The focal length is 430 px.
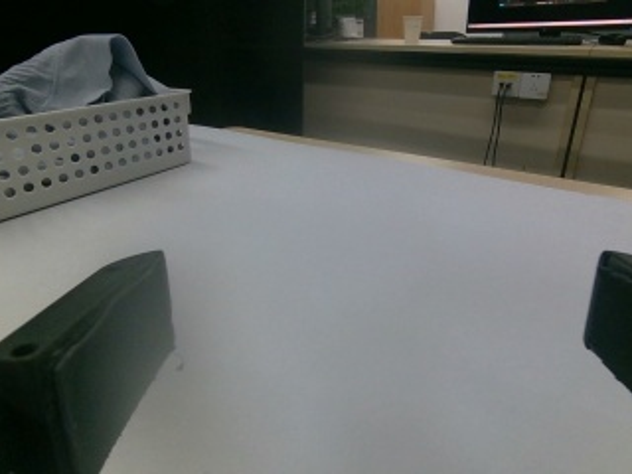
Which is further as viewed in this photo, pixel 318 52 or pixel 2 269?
pixel 318 52

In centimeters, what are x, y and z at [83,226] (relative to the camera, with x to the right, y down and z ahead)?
(-19.4, -0.9, 37.0)

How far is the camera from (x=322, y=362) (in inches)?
8.48

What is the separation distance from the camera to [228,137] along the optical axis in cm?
64.0

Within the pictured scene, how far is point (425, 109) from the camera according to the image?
153.4cm

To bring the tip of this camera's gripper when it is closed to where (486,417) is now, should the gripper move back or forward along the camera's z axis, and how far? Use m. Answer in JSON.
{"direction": "forward", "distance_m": 0.068}

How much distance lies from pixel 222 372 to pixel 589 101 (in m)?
1.422

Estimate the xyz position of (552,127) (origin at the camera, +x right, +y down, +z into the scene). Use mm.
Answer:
(750, -348, 1317)

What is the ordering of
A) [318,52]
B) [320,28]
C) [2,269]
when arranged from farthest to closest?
[320,28] → [318,52] → [2,269]

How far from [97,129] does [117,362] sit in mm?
417

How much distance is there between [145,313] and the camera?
80 millimetres

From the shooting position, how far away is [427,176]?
453 millimetres

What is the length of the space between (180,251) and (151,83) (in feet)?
0.814

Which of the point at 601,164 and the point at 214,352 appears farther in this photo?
the point at 601,164

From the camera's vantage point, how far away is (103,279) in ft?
0.257

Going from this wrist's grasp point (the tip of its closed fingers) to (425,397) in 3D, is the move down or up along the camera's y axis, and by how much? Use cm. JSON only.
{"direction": "down", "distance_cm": 6.6}

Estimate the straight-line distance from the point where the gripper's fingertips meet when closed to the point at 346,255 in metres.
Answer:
0.198

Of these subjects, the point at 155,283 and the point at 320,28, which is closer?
the point at 155,283

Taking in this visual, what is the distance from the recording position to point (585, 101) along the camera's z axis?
48.87 inches

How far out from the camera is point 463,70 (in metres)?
1.405

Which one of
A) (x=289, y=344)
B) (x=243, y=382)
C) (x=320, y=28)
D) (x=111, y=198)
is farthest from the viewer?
(x=320, y=28)

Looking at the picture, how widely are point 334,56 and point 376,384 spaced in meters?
1.659

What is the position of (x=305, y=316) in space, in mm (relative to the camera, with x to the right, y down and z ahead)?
(-6, 46, 248)

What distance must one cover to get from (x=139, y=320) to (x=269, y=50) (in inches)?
52.34

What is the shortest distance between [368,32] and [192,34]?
1187 mm

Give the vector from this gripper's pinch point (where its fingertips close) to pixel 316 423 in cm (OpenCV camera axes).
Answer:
(-1.4, 7.3, 7.1)

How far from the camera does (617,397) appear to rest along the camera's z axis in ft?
0.602
